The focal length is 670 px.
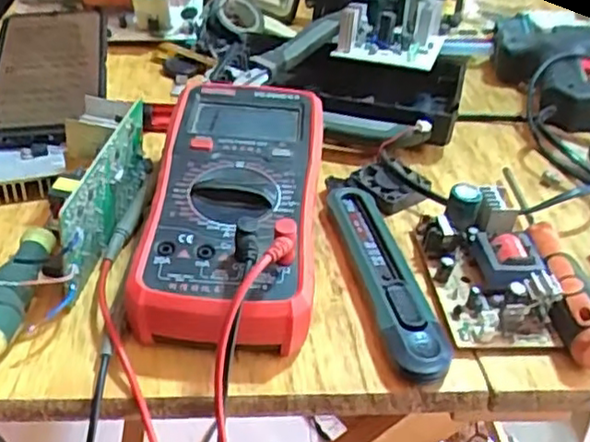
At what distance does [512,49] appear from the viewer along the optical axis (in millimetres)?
572

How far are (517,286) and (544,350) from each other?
34mm

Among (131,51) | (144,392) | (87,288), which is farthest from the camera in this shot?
(131,51)

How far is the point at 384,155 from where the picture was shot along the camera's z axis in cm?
45.1

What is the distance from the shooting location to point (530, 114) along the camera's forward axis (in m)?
0.513

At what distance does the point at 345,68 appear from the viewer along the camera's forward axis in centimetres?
49.9

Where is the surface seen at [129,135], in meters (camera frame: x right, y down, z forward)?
(-0.093, -0.048, 0.377)

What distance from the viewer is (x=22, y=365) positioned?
1.008 feet

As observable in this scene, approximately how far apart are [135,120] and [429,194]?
18.6 centimetres

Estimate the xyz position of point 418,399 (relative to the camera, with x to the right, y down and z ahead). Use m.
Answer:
(0.058, 0.083, 0.314)

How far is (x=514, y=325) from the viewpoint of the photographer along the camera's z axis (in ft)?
1.082

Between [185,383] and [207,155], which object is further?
[207,155]

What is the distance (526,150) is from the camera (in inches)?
19.44

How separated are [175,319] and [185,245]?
1.55 inches

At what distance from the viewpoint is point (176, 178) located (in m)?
0.357

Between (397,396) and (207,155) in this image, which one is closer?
(397,396)

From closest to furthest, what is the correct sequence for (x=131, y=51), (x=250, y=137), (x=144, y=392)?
(x=144, y=392) < (x=250, y=137) < (x=131, y=51)

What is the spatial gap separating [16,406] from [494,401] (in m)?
0.218

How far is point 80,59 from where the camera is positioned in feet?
1.556

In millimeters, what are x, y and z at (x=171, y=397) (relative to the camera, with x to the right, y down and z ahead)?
(-56, 80, 305)

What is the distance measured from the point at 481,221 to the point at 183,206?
0.171 meters

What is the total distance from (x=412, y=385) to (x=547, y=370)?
0.069 meters

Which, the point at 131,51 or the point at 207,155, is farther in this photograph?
the point at 131,51
